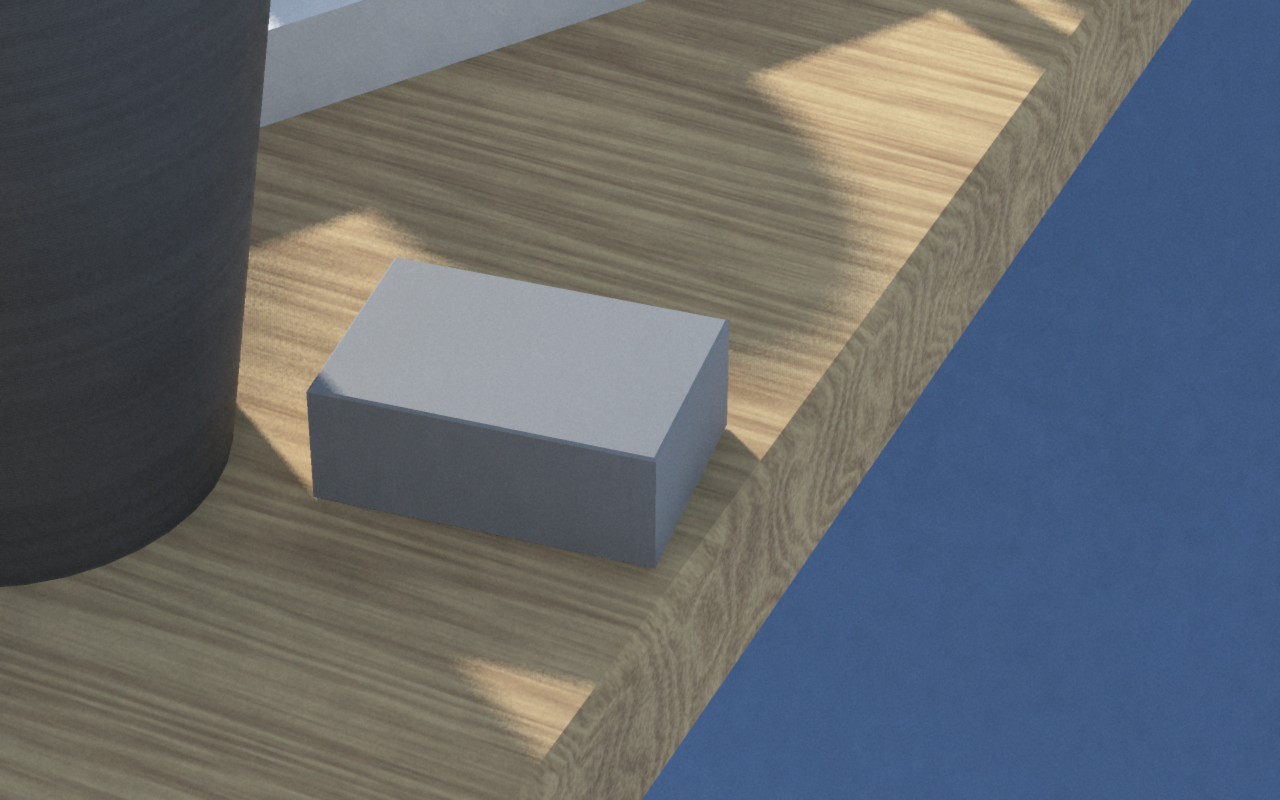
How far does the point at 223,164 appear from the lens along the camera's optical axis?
17.91 inches

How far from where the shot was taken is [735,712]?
137.6 centimetres

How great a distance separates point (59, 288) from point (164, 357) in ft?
0.080

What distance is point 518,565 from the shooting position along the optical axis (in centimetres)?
48.2

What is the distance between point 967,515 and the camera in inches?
49.91

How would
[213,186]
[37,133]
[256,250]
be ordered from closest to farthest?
1. [37,133]
2. [213,186]
3. [256,250]

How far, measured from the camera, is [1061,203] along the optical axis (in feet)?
3.851

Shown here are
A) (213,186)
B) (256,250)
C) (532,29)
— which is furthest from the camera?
(532,29)

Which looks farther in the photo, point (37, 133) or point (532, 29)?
point (532, 29)

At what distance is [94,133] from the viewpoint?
0.430 metres

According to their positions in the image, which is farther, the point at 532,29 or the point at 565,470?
the point at 532,29

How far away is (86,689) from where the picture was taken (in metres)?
0.462

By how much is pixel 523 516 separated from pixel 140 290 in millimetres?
64

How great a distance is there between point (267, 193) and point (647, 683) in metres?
0.121

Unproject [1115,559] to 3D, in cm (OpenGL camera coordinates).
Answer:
(16.7, -5.6, -124.9)

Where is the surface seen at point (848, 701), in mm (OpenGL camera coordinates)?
(79, -114, -1346)

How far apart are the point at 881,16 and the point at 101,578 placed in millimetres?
186

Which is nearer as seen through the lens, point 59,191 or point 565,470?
point 59,191

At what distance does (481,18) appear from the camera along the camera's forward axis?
58.3 cm

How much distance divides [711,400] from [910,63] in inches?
4.41

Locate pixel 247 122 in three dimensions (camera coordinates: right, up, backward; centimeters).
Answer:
(-5.1, 3.6, -45.9)

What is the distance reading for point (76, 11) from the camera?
16.38 inches

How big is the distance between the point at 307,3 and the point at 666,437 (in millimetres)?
128
